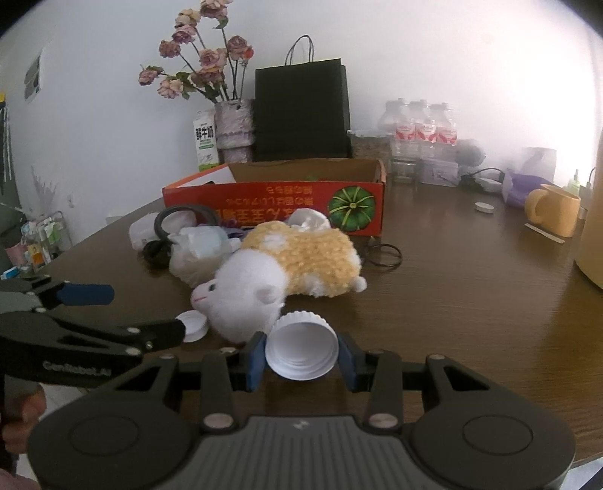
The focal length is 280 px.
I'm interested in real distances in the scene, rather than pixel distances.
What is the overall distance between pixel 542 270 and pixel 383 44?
729mm

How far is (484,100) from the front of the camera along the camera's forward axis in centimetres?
57.0

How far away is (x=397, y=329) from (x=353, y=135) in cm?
60.1

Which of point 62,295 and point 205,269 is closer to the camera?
point 62,295

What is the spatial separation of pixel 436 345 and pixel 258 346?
14.1 centimetres

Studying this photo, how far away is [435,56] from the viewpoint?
21.81 inches

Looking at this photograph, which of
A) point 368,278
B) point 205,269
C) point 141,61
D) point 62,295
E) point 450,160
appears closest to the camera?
point 62,295

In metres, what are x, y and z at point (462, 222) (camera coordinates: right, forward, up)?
(0.261, 0.400, 0.081)

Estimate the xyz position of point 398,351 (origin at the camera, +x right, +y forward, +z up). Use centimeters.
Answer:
(6.9, 18.8, -5.7)

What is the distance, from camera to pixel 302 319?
137 mm

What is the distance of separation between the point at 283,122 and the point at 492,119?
0.61 metres

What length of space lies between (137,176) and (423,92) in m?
1.15

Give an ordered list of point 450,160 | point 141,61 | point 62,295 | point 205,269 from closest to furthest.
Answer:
point 62,295 < point 205,269 < point 450,160 < point 141,61

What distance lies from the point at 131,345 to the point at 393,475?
136mm

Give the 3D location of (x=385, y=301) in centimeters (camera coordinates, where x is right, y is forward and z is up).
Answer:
(7.4, 24.0, -2.6)

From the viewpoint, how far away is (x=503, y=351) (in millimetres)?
171

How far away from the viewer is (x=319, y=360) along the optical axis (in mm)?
143

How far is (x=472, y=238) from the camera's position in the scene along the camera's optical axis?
34.6cm

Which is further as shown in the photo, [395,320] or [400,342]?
[395,320]

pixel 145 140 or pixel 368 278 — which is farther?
pixel 145 140

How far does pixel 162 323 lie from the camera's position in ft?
0.51

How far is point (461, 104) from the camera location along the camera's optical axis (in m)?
0.60

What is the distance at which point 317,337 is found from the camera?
0.14 metres
